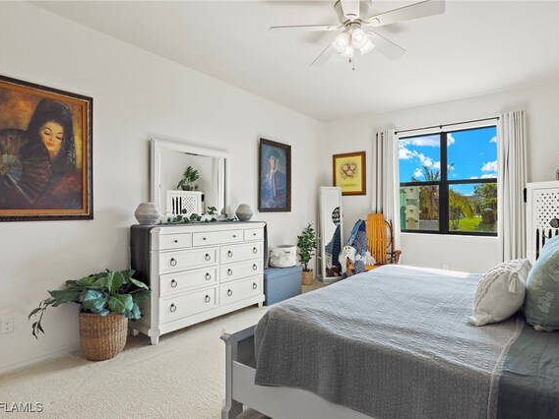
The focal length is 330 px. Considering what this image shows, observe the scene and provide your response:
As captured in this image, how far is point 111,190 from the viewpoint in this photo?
2.96 meters

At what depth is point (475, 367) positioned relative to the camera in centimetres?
113

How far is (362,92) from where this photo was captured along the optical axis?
4230 millimetres

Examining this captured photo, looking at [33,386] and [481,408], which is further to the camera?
[33,386]

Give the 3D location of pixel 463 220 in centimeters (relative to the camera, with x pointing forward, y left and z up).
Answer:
(454, -259, -16)

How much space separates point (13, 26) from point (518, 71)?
15.2ft

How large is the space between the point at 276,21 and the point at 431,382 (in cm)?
263

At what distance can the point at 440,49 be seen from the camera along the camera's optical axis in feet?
9.92

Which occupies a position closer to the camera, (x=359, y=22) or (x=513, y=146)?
(x=359, y=22)

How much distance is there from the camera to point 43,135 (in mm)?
2569

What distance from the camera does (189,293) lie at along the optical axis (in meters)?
3.07

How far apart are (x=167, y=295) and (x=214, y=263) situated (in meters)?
0.56

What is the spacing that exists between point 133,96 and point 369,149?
3493 mm

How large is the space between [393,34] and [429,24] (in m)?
0.30

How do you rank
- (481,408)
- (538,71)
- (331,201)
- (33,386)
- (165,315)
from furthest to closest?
(331,201), (538,71), (165,315), (33,386), (481,408)

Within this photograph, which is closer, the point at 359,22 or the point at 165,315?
the point at 359,22

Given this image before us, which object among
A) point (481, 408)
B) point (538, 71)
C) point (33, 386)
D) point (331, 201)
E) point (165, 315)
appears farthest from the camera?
point (331, 201)

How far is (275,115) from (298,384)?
3.87m

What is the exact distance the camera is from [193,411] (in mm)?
1903

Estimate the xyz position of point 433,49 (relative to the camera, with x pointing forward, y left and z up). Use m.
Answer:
(3.03, -1.45, 1.50)

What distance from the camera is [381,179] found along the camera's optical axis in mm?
5004

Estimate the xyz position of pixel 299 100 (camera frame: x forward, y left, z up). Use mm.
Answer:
(4583, -287, 1524)

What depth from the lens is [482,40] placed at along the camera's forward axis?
9.30ft
